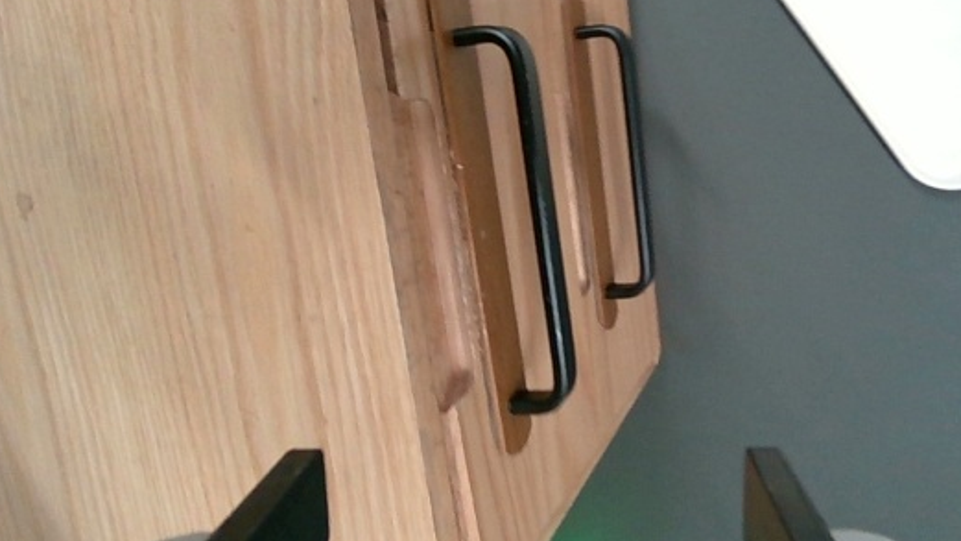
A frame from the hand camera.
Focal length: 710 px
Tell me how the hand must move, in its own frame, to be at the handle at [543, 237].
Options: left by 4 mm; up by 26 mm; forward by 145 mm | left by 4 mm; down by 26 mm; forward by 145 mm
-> left by 4 mm; up by 26 mm; forward by 145 mm
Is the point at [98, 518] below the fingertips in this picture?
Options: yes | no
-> yes
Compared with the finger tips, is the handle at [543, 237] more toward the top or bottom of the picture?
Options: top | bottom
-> top
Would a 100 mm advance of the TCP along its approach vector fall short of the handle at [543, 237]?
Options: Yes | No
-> Yes
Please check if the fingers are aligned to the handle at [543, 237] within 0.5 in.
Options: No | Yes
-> No
